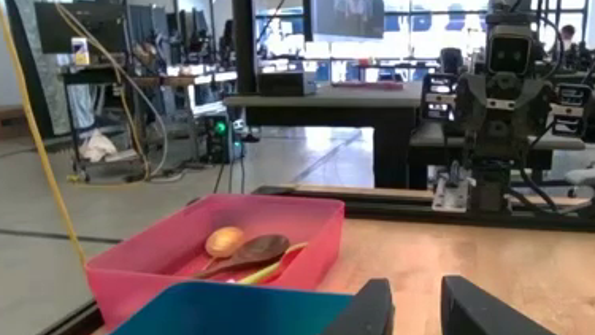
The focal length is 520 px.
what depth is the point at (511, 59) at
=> 55.5cm
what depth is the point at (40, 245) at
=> 315.0cm
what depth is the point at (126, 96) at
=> 434.7cm
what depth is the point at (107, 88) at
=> 444.6cm
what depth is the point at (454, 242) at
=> 66.6cm
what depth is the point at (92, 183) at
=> 427.5cm
